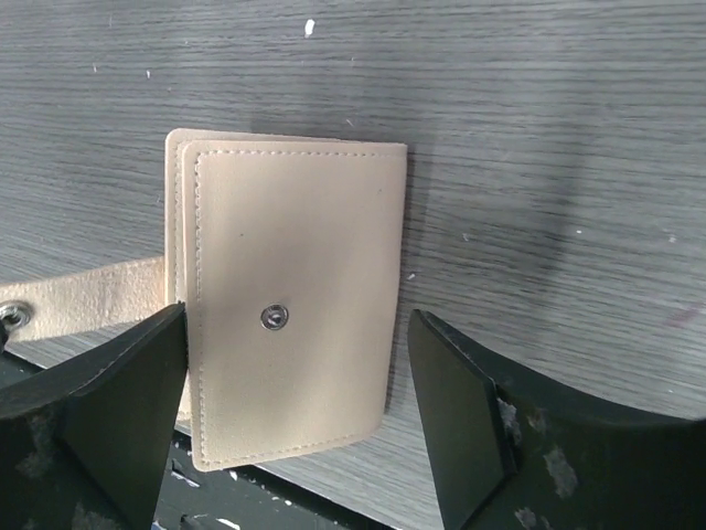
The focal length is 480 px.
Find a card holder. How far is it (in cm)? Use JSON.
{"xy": [277, 267], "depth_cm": 14.6}
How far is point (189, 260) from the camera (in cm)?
13.4
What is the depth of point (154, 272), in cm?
15.3
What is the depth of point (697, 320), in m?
0.13
